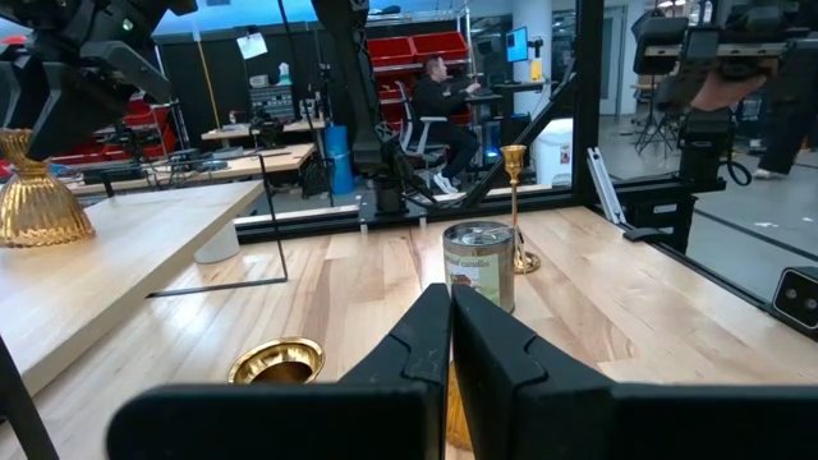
The approach depth from the fingertips to the brass holder seen at x=44, y=219 is about 22 cm.
